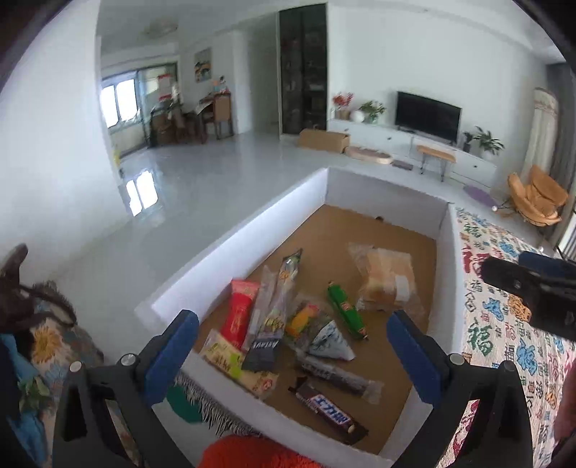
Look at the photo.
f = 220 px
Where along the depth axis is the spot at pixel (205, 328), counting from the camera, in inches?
Its depth is about 12.3 in.

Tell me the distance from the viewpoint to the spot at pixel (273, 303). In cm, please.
About 32.4 cm.

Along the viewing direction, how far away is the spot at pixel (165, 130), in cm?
It's roughly 371.1 cm from the lens.

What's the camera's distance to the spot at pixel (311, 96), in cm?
Estimated at 265.2 cm.

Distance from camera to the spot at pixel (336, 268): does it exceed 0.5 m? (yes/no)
No

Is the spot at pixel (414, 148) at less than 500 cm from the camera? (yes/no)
Yes

